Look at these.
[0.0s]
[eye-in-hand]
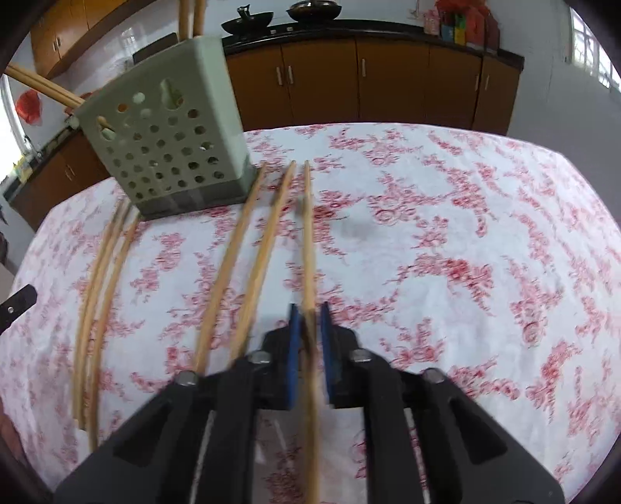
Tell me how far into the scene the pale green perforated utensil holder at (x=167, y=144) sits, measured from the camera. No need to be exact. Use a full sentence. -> The camera is 145 millimetres from the pale green perforated utensil holder at (x=167, y=144).
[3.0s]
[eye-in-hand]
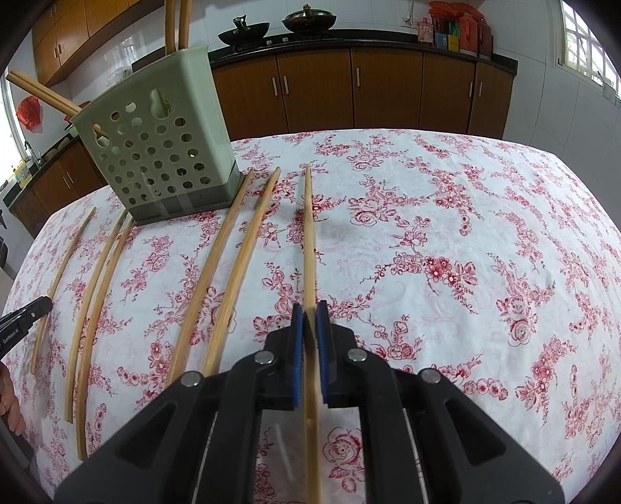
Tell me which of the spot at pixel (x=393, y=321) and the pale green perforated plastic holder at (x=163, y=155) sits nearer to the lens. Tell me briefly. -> Closer: the spot at pixel (x=393, y=321)
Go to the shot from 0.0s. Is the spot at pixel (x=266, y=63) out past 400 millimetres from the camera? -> yes
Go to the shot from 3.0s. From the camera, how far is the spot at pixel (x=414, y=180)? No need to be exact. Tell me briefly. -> The spot at pixel (x=414, y=180) sits about 207 millimetres away.
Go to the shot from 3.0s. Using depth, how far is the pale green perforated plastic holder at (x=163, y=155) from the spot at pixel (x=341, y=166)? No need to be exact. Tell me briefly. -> About 170 millimetres, straight-line.
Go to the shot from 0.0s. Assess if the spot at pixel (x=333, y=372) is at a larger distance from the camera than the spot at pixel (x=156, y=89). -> no
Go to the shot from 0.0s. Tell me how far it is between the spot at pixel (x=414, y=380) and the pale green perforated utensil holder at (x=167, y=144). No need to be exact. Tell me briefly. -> approx 209 millimetres
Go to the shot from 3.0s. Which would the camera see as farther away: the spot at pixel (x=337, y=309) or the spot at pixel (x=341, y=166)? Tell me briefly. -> It's the spot at pixel (x=341, y=166).
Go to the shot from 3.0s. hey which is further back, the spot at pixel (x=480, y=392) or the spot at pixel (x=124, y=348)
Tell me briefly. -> The spot at pixel (x=124, y=348), by depth.
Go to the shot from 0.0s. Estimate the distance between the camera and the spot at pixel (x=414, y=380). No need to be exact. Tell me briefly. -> It's about 71 millimetres away.
